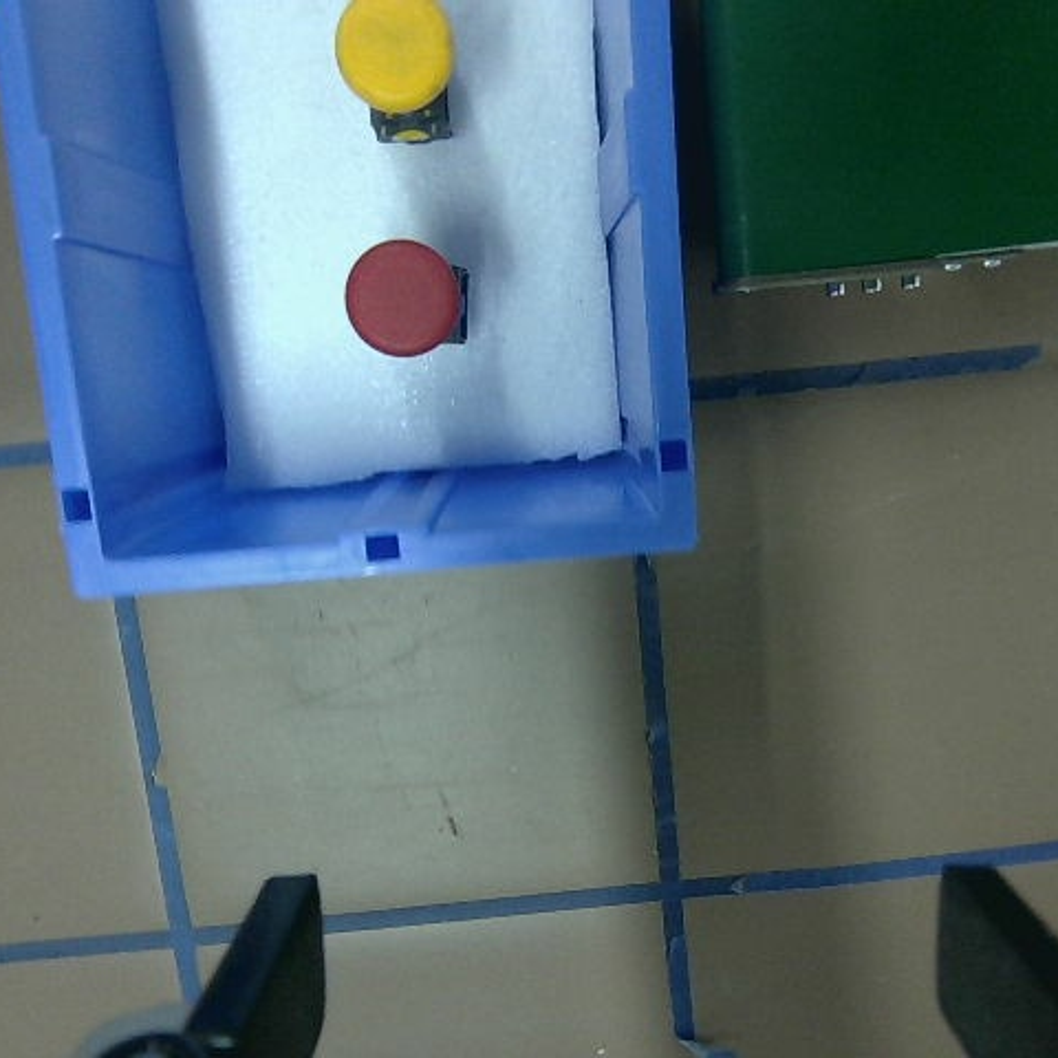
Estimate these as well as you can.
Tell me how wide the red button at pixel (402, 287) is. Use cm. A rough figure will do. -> Roughly 4 cm.
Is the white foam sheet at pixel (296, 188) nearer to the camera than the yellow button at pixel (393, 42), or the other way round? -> The yellow button.
